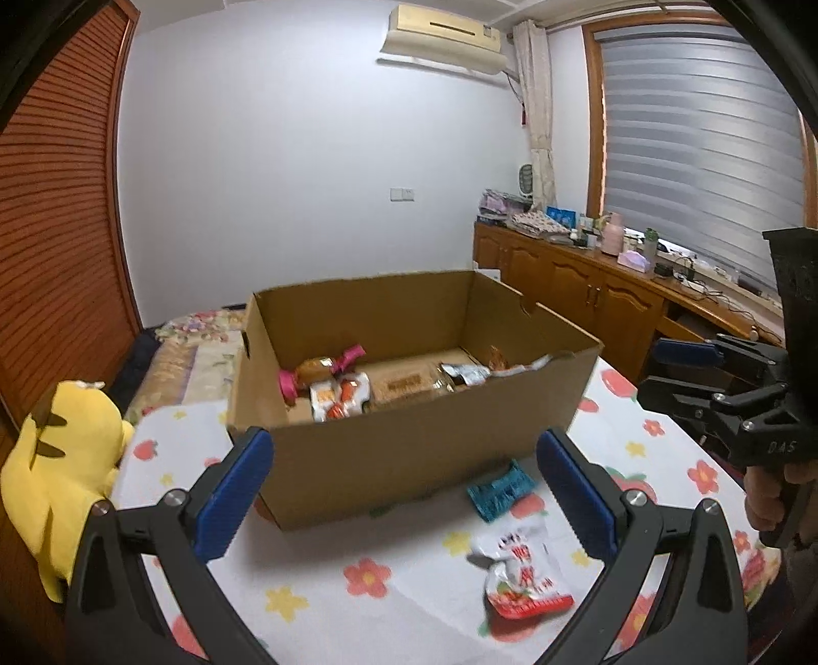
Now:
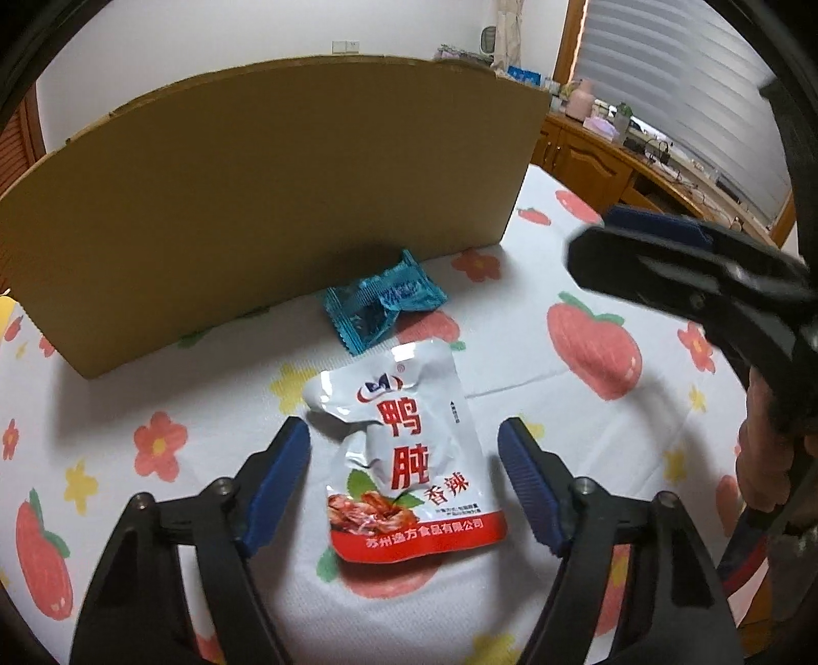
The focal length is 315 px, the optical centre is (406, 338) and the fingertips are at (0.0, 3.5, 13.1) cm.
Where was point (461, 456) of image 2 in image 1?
[549, 570]
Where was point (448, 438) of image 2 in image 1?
[543, 562]
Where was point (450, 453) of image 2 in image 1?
[544, 569]
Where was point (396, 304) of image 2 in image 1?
[512, 494]
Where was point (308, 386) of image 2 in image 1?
[472, 543]
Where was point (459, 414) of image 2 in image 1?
[548, 549]
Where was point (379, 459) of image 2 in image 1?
[513, 574]
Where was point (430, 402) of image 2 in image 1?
[533, 546]
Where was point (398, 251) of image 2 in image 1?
[508, 459]
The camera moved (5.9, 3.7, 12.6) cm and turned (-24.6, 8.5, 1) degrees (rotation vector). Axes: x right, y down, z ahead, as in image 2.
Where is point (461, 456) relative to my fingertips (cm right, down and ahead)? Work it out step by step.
Match in image 1: (549, 570)
Lens distortion: too large to triangulate
Depth ~ 12.1 cm
Right of the camera ~ 2.3 cm
Down from the camera ~ 4.8 cm
From the fingertips = (right, down, depth) - fingertips = (2.3, 4.8, 12.1) - (0.0, 3.5, 13.1) = (2.3, 1.3, -1.0) cm
Would closing now pinch that exact spot? maybe
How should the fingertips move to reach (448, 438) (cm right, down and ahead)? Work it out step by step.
Match in image 1: (543, 562)
Lens distortion: too large to triangulate
Depth ~ 12.3 cm
Right of the camera ~ 1.7 cm
Down from the camera ~ 4.1 cm
From the fingertips = (right, down, depth) - fingertips = (1.7, 4.1, 12.3) - (0.0, 3.5, 13.1) = (1.7, 0.6, -0.8) cm
Would closing now pinch that exact spot? yes
